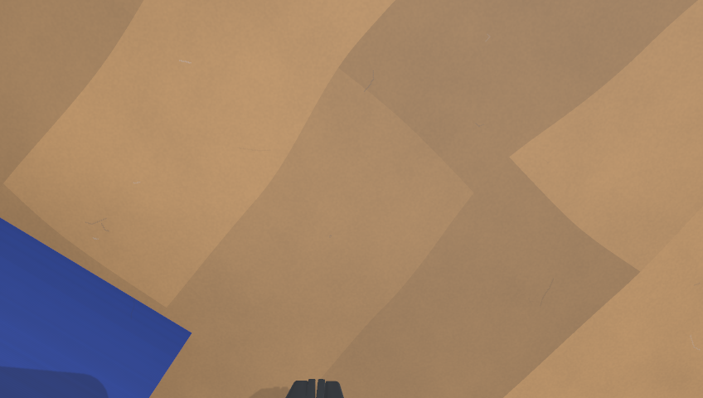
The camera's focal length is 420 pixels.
Estimate how far from the lens pixel (351, 230) is. Round it.

0.12 m.

Which has the lower depth value, pixel (474, 354) or pixel (396, 27)?

Pixel (396, 27).

What depth would a depth sensor at the camera report for pixel (535, 119)? Round it.

0.11 m.

Tell me the distance from the camera to pixel (530, 86). Round it.

0.11 m.

What's the camera's distance to pixel (573, 107)? Round it.

0.11 m.

Estimate the real-world distance between pixel (535, 119) and pixel (570, 281). Round it.

0.05 m.

